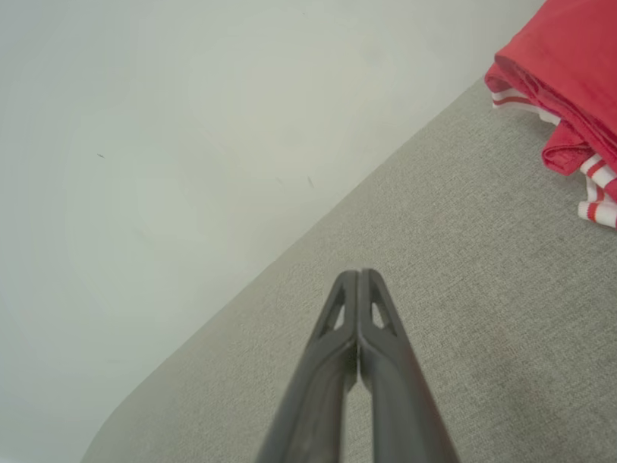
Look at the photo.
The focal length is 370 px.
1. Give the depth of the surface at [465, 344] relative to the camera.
0.174 m
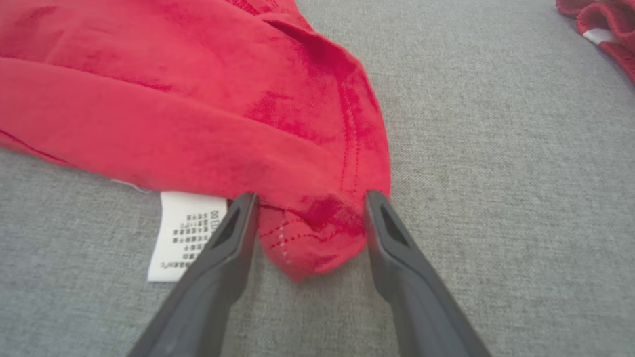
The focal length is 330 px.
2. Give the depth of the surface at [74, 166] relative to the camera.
0.133 m
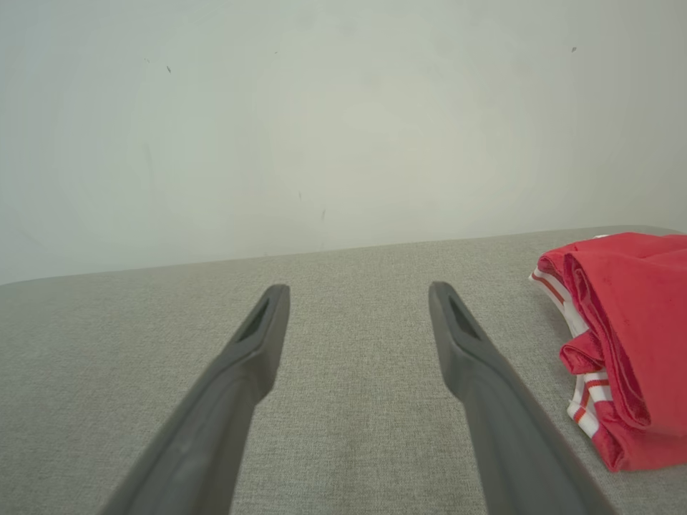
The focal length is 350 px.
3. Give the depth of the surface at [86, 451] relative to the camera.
0.225 m
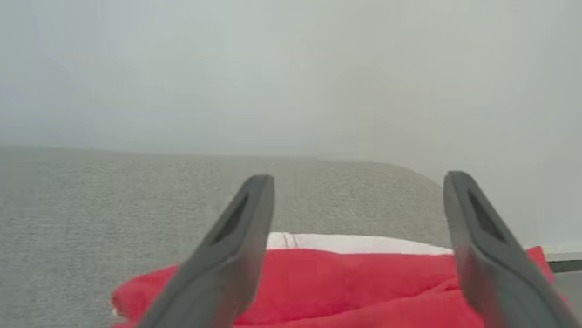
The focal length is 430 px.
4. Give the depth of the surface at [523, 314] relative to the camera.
0.066 m
